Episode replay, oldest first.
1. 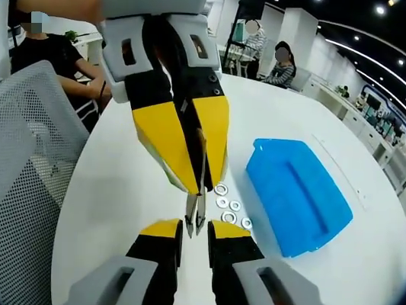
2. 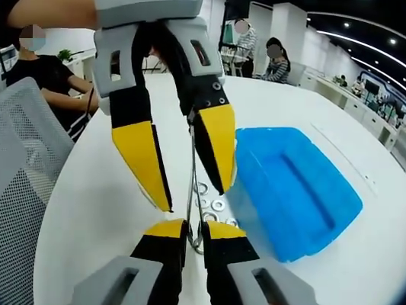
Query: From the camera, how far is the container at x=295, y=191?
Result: 19.5 cm or so.
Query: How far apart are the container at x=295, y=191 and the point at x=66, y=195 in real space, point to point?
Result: I get 30.7 cm.
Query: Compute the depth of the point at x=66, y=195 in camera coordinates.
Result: It's about 14.5 cm away.
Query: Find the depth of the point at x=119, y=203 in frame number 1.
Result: I'd estimate 16.2 cm.
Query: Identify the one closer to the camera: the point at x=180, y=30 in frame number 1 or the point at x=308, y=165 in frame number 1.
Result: the point at x=180, y=30 in frame number 1
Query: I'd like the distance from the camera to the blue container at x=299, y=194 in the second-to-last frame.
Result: The depth is 22.7 cm.
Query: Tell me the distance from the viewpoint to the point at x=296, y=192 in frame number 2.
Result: Estimated at 19.3 cm.
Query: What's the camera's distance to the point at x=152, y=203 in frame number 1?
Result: I'd estimate 17.5 cm.
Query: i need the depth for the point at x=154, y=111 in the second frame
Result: It's about 33.5 cm away.
